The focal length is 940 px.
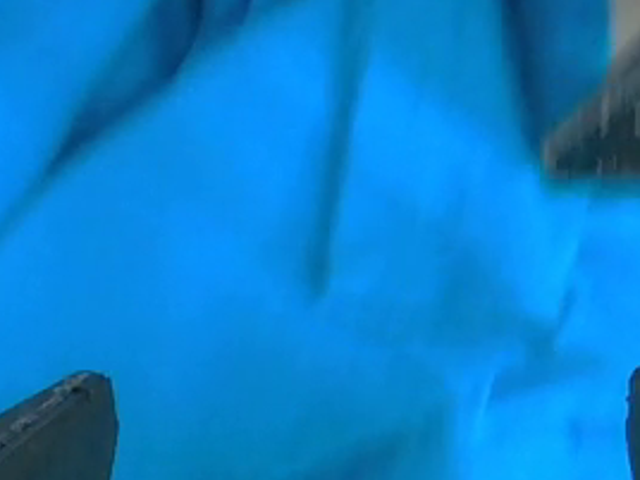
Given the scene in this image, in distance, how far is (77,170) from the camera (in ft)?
0.672

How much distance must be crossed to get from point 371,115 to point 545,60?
41mm

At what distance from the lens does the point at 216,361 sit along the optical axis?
199 millimetres

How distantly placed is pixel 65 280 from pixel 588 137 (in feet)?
0.369

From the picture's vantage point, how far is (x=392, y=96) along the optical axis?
0.649ft

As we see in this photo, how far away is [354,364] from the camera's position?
0.651 feet

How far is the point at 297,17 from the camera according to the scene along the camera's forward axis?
20.3cm

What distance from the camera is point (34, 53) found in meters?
0.211

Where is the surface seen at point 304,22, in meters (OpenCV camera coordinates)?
(-0.003, -0.047, 0.203)

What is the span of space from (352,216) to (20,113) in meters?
0.078

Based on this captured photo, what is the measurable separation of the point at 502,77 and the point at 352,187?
0.134ft

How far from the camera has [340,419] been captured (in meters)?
0.198

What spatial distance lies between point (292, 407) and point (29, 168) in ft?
0.261

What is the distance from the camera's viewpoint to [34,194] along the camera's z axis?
0.209 metres

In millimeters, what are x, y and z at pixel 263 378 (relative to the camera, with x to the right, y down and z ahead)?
(-12, 30, 198)

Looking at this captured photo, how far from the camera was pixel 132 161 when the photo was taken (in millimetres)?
204

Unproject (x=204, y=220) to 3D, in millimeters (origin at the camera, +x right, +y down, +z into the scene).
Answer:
(-25, -4, 202)

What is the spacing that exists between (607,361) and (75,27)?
16.0 centimetres
